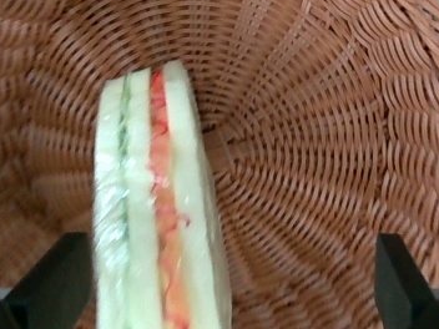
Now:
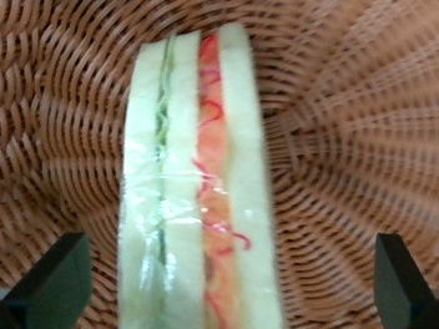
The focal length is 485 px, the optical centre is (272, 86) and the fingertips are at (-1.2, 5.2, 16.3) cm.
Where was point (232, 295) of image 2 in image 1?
[181, 270]
